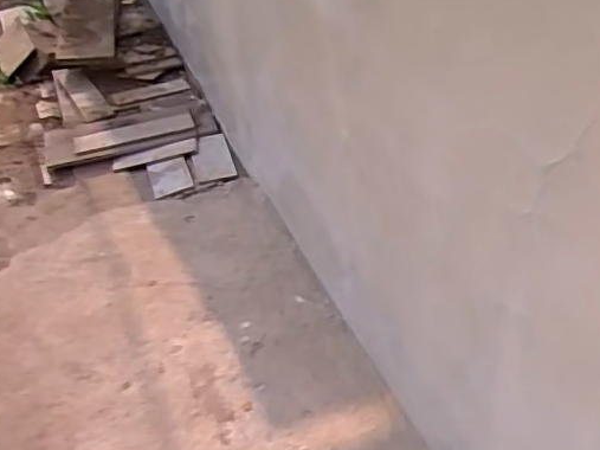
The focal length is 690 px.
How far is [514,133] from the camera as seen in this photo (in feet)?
2.155

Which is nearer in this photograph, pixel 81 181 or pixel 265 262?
pixel 265 262

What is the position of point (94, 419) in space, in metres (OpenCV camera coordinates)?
(-0.307, 0.291, 1.015)

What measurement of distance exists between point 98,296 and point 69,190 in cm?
44.9

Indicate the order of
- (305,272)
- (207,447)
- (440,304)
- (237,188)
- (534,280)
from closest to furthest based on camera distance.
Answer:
(534,280) → (440,304) → (207,447) → (305,272) → (237,188)

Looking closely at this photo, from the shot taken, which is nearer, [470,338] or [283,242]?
[470,338]

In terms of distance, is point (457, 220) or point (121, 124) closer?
point (457, 220)

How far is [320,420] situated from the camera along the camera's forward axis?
1.004 m

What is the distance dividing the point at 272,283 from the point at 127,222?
0.381 metres

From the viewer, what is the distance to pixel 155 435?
97.9 cm

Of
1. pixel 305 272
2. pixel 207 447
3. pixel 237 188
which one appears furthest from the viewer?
pixel 237 188

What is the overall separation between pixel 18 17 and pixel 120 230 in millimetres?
1469

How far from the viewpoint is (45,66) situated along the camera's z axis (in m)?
2.101

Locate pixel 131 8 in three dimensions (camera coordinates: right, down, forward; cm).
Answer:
(-59.5, -76.5, 241.4)

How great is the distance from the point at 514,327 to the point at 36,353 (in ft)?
2.575

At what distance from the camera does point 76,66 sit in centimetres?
205.4

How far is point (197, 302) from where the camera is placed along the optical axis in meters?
1.222

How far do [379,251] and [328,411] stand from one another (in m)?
0.246

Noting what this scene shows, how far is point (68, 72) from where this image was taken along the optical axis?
2.068m

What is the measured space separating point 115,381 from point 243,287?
0.924ft

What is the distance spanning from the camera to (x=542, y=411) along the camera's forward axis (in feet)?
2.241

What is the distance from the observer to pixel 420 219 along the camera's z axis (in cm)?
90.6

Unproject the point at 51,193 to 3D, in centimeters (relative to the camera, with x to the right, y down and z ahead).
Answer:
(-58.5, -7.4, 159.5)
